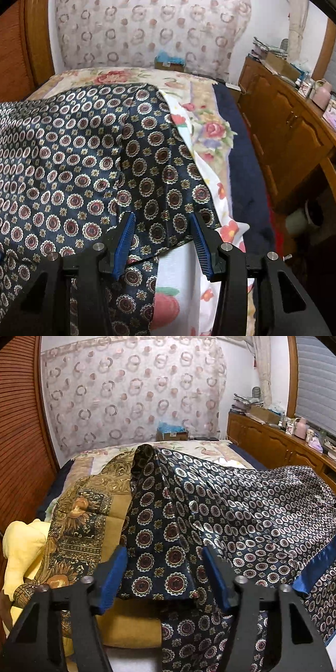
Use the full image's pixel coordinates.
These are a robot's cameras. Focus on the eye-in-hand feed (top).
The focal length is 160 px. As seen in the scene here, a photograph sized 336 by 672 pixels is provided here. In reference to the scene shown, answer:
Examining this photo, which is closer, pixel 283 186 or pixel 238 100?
pixel 283 186

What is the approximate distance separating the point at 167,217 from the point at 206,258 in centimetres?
5.6

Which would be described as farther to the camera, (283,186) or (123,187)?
(283,186)

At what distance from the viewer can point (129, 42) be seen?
4.280ft

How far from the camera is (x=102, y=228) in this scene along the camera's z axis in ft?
0.403

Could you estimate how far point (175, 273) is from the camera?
0.345 ft

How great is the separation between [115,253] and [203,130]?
24.10 inches

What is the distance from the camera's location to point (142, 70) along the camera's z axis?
3.343ft

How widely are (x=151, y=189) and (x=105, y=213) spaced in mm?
48

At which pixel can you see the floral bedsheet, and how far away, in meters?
(205, 129), 0.632 meters

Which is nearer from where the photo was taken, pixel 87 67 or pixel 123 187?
pixel 123 187

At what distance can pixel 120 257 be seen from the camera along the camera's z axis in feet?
0.231

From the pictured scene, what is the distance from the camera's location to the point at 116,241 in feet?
0.258

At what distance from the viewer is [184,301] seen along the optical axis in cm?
9.1

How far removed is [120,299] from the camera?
8.7 cm

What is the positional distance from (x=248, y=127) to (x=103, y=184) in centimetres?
155.3

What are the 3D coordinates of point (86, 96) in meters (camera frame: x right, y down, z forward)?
(-0.107, -0.097, 0.179)

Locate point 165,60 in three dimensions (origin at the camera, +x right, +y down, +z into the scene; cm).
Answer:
(-2.1, -109.8, 136.8)
